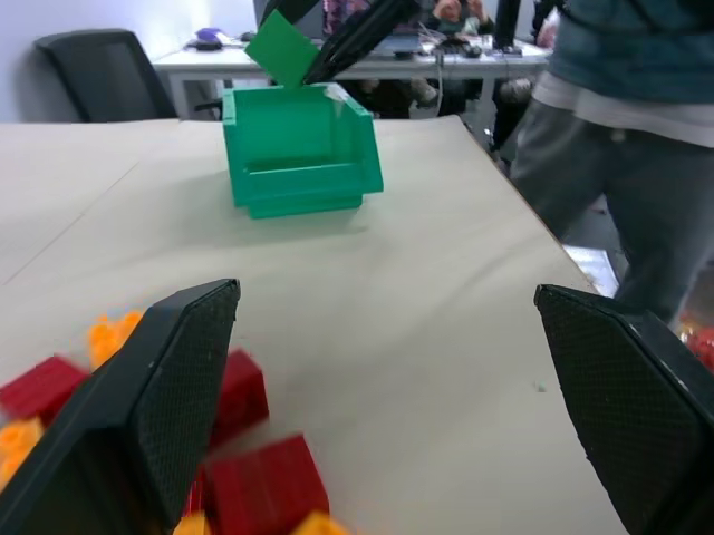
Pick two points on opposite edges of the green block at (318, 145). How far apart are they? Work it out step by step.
Actual size ≈ 11.8 cm
Edge pixels: (228, 155), (373, 139)
Size in pixels = √((373 - 228)² + (155 - 139)²) = 146 px
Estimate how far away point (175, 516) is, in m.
0.07
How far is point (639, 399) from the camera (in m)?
0.07
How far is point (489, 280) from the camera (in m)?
0.31
